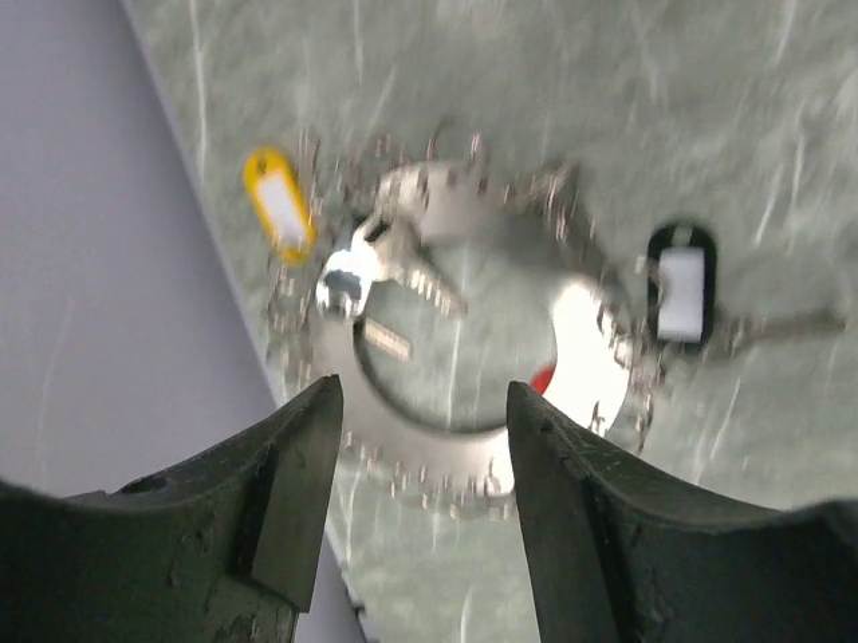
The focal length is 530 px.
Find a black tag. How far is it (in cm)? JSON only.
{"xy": [680, 251], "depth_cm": 18.1}
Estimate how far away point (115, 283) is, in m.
0.232
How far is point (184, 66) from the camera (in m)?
0.226
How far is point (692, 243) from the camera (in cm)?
17.9
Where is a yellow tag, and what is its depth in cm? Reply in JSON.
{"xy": [272, 186], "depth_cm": 22.1}
